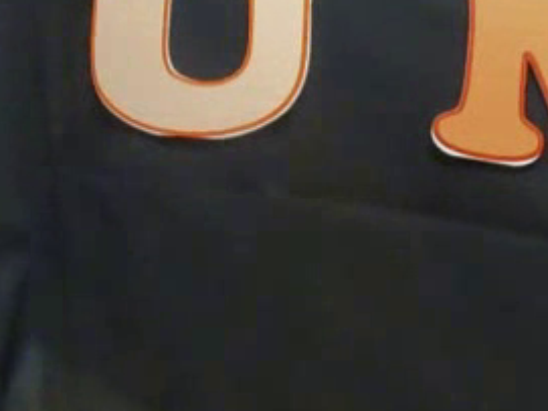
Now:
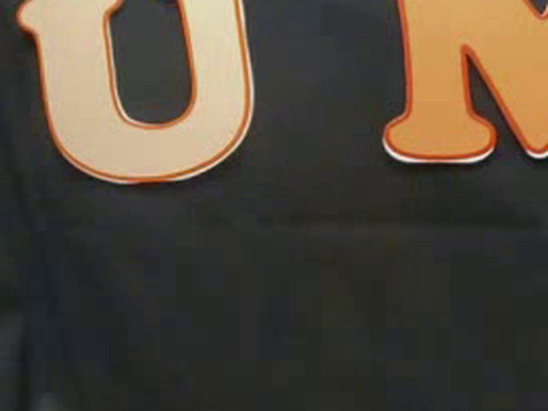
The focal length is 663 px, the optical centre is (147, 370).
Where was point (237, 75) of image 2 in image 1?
[295, 46]
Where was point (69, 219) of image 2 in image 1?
[92, 164]
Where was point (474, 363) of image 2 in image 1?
[482, 365]
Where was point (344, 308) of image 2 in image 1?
[362, 292]
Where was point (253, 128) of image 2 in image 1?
[301, 99]
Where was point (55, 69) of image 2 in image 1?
[108, 14]
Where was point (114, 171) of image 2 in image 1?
[150, 121]
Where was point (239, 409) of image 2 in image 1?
[234, 383]
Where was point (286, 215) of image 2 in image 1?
[319, 190]
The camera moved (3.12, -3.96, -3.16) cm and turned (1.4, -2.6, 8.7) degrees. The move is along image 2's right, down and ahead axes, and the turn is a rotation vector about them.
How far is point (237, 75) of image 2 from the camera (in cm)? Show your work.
Same point in image 1: (295, 46)
Lens distortion: too large to triangulate
Estimated depth ≈ 70.3 cm
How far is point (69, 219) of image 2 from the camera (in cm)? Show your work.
Same point in image 1: (92, 164)
Lens distortion: too large to triangulate
Estimated depth ≈ 87.8 cm
